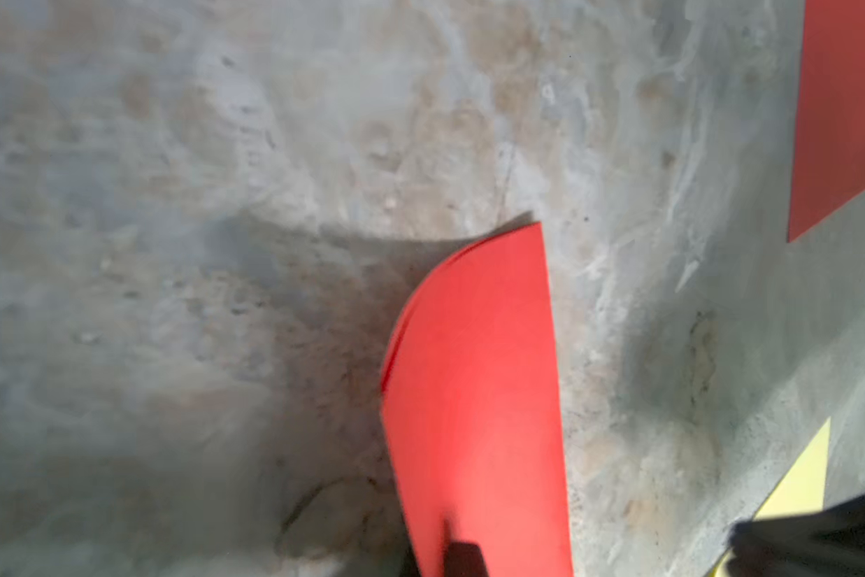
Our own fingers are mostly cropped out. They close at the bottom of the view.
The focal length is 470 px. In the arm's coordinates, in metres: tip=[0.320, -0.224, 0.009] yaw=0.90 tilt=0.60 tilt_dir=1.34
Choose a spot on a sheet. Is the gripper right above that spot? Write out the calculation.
Sheet: at (475, 411)
Going straight down, the gripper lands at: (427, 549)
Error right in the picture ≈ 0.010 m
Error up in the picture ≈ 0.029 m
Picture right, in the arm's axes = (cos(yaw), sin(yaw)) = (cos(0.90), sin(0.90)) = (0.622, 0.783)
Picture up, in the arm's axes = (-sin(yaw), cos(yaw)) = (-0.783, 0.622)
Move = error right * picture right + error up * picture up = 0.010 * (0.622, 0.783) + 0.029 * (-0.783, 0.622) = (-0.016, 0.026) m
Goal = tip + move = (0.320, -0.224) + (-0.016, 0.026) = (0.304, -0.198) m
Length of the move = sqrt((-0.016)^2 + 0.026^2) = 0.031 m
Lined up (within 0.02 m)? 0.031 >= 0.02, so no
